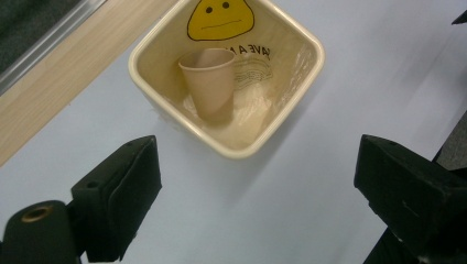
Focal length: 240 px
- What does the cup at <206, 64> measure across?
A: 6.7 cm
B: 16.5 cm
C: 10.5 cm
- A
- How much does the cup at <206, 64> measure along its longest side?
A: 10.4 cm
B: 21.7 cm
- A
- distance from camera to the cup at <206, 64>?
A: 33.7 cm
B: 23.6 cm
- A
